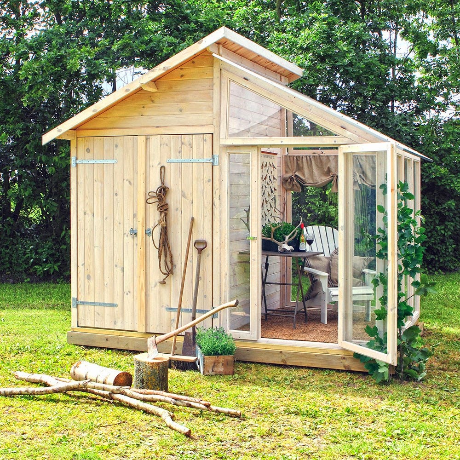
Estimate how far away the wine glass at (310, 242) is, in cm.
764.8
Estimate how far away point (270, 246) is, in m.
7.203
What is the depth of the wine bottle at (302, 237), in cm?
726.2
